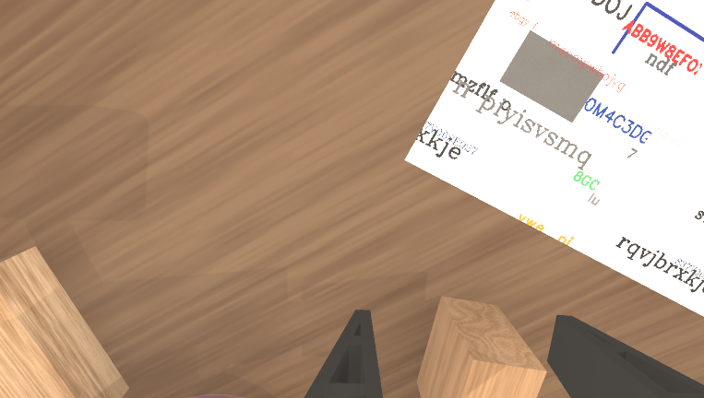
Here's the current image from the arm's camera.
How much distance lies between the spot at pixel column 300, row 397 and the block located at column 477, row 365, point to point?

0.100 m

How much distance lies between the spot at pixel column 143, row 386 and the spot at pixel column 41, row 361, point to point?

0.049 m

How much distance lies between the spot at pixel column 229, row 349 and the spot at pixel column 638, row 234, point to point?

0.197 m

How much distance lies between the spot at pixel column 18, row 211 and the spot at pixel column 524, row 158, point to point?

0.221 m

